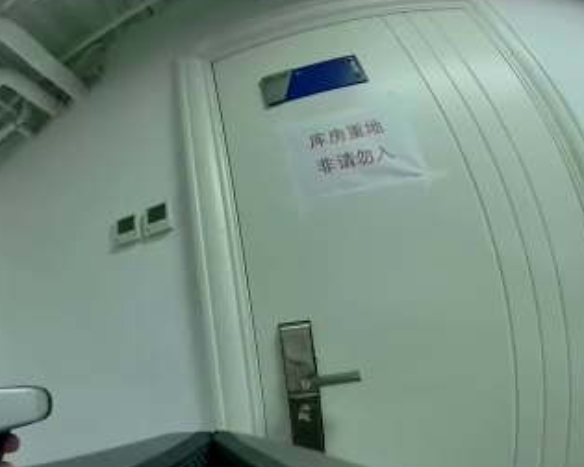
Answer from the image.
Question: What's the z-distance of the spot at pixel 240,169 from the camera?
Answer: 73.8 cm.

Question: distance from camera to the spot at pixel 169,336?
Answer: 62.3 cm.

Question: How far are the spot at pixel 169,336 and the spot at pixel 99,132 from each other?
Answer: 81.8 cm.

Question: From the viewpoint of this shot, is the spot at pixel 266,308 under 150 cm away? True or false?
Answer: True.

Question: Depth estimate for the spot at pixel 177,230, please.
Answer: 70.8 cm.

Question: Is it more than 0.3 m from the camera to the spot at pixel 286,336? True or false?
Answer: True.

